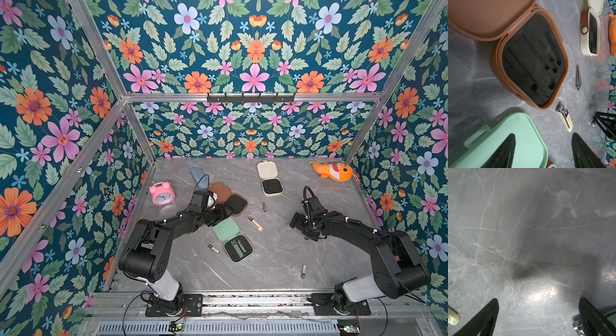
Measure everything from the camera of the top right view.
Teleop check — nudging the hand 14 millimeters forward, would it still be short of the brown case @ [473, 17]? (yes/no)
Yes.
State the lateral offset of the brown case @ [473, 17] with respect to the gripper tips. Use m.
0.056 meters to the left.
